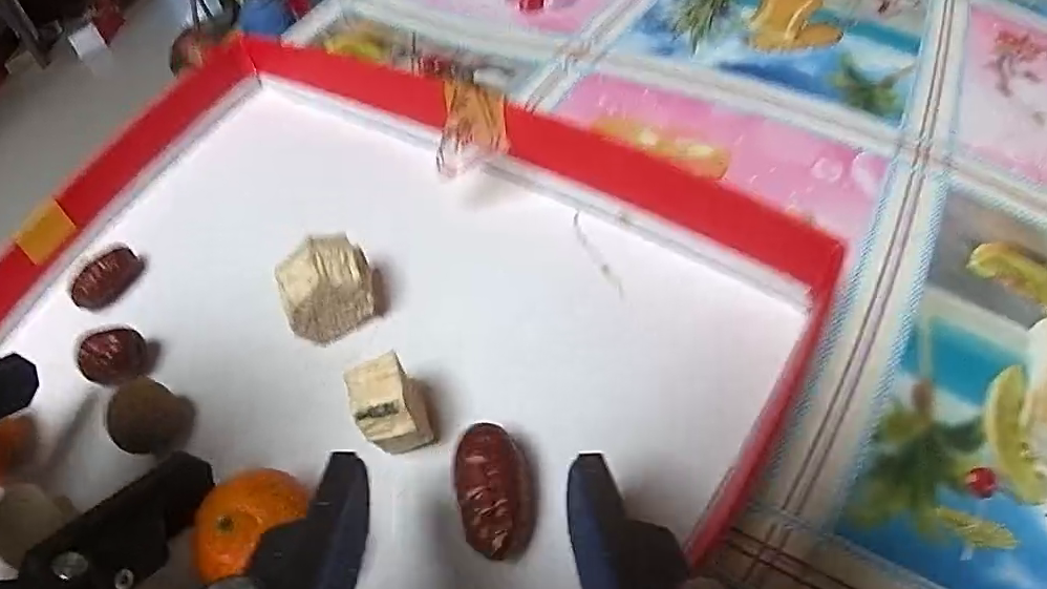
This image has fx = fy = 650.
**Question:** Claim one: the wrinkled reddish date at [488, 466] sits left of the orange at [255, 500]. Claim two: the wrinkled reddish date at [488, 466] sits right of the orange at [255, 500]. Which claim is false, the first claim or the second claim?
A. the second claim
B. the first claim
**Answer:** B

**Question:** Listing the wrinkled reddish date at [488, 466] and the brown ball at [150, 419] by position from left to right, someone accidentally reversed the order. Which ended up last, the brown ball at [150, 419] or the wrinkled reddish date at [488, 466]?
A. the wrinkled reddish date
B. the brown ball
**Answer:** B

